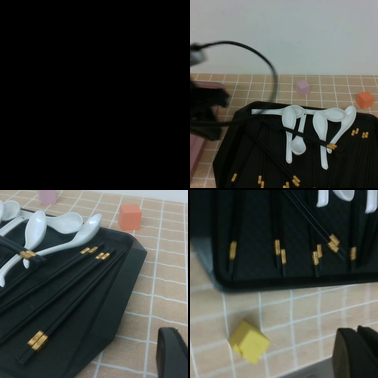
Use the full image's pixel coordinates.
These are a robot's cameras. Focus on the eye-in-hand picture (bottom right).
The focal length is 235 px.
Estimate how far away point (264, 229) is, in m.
0.298
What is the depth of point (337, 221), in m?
0.344
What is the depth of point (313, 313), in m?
0.366
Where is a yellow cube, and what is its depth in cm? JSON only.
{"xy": [249, 342], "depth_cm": 29.5}
